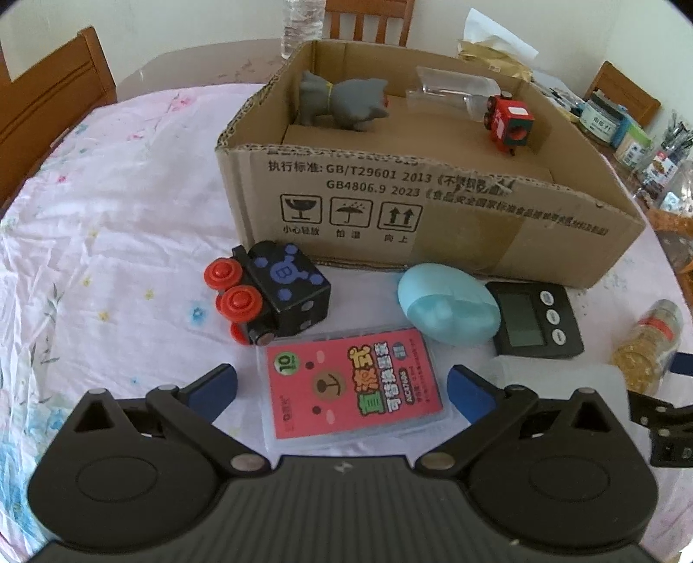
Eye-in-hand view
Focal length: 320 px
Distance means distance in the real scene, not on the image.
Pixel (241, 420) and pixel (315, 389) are 1.5 inches apart.
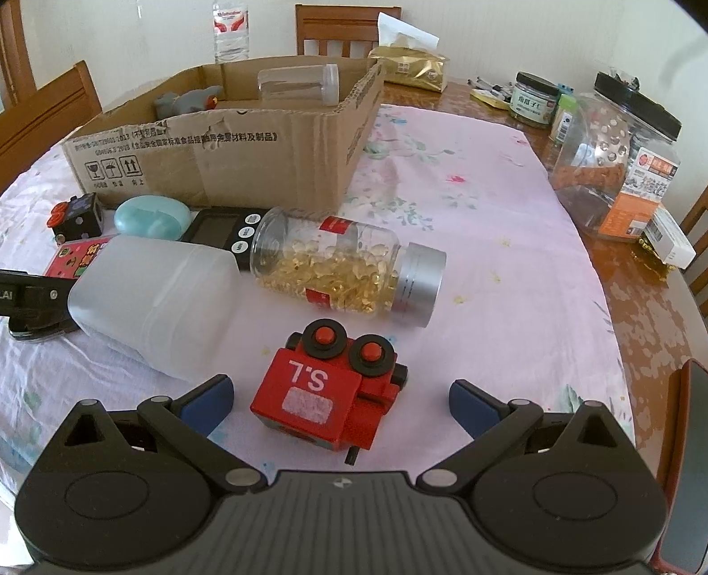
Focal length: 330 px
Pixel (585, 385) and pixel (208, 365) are 8.2 inches apart.
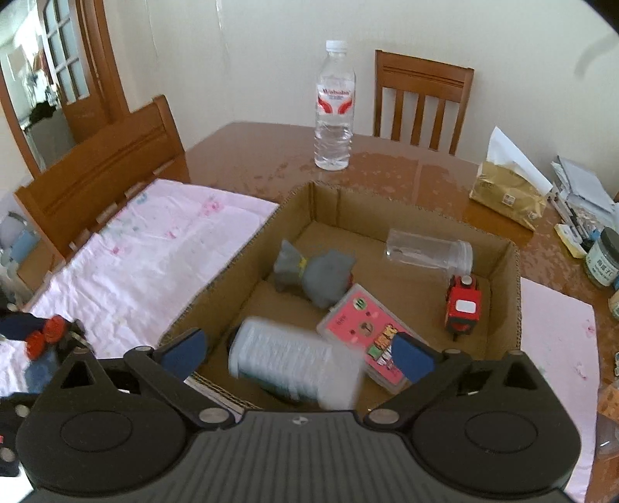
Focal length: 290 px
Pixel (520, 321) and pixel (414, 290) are 4.8 inches apart.
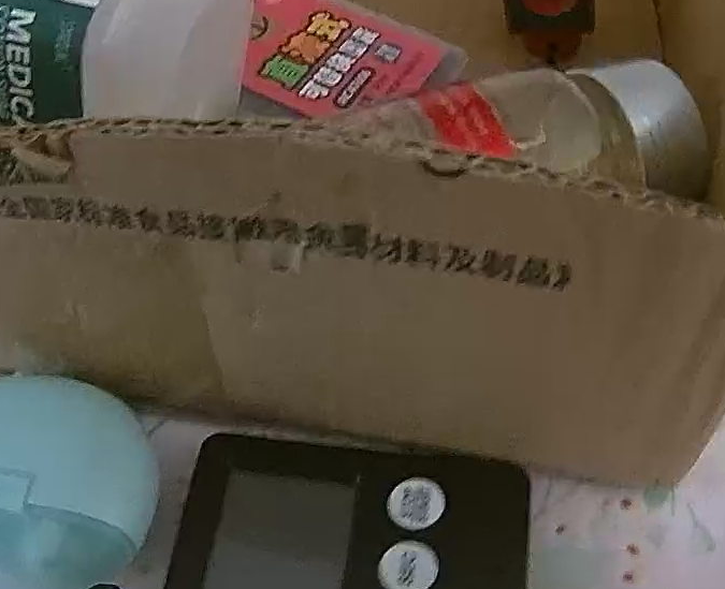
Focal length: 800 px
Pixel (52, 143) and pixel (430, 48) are 5.1 inches apart.
